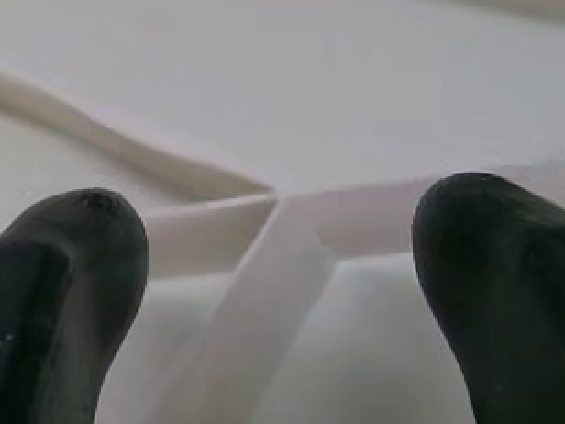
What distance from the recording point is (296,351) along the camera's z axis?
126mm

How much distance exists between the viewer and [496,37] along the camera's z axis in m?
0.14

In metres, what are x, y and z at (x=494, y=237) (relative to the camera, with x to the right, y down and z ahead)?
(0.023, 0.003, 0.083)

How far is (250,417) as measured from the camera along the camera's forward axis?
0.12 meters

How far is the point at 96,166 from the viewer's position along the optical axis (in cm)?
16.2

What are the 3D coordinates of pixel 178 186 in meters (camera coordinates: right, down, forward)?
(-0.022, -0.005, 0.151)

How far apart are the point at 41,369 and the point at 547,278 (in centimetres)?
4.8

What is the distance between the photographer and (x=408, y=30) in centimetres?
15.0

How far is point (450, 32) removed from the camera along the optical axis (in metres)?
0.14

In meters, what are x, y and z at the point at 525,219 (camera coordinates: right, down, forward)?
(0.026, 0.001, 0.082)

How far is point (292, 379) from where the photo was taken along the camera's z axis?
124 millimetres

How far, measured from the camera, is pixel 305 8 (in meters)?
0.17

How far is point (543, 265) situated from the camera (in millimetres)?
74
